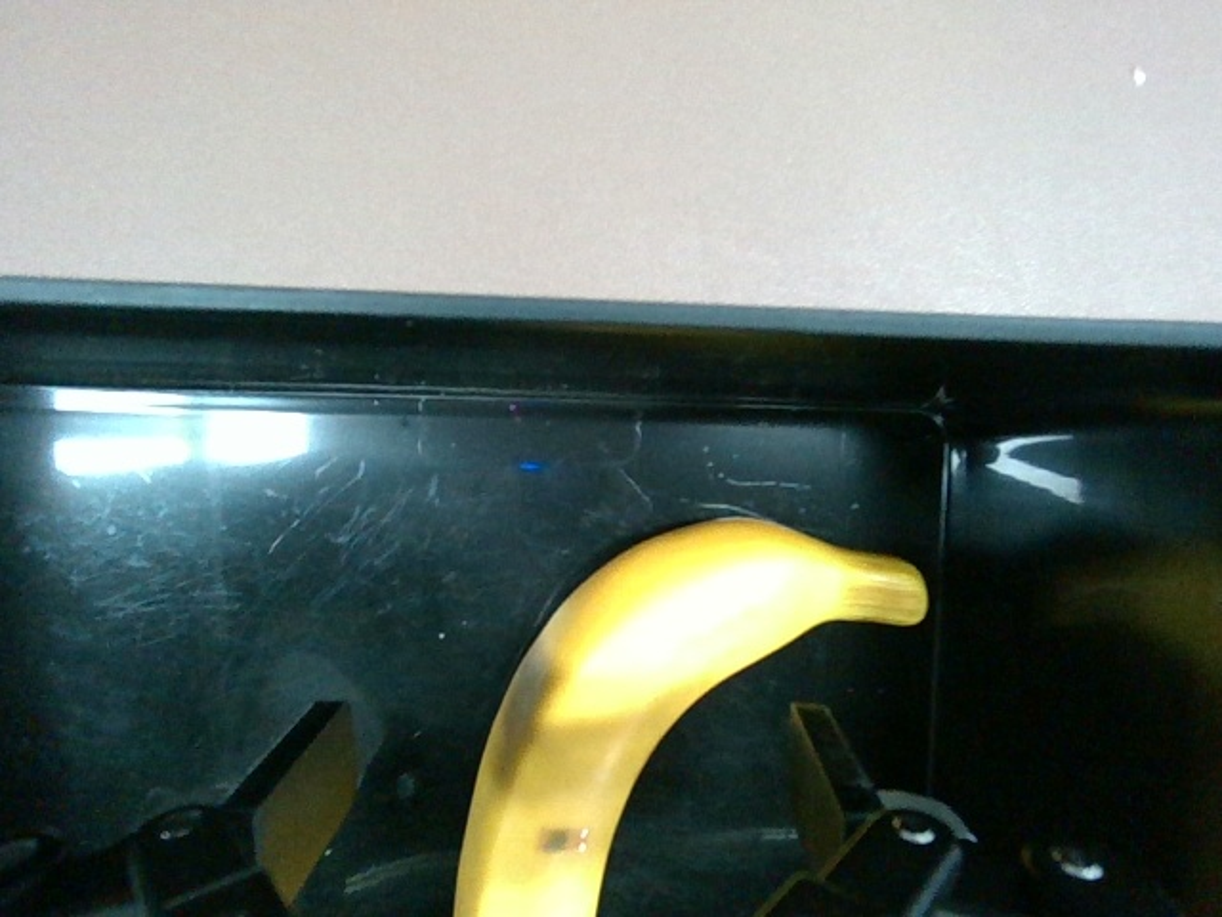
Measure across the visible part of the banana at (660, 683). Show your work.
Real size ≈ 12.1 cm
Endpoints: (460, 865), (818, 541)
Size in pixels = √((818 - 460)² + (865 - 541)²) = 483 px
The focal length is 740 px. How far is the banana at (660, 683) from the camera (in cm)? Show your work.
Depth = focal length · real size / size in pixels = 740 · 12.1 / 483 = 18.5 cm
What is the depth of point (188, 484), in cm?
19.6
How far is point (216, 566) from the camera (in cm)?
19.7
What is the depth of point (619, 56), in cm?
19.9
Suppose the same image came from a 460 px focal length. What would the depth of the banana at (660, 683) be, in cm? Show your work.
Depth = focal length · real size / size in pixels = 460 · 12.1 / 483 = 11.5 cm
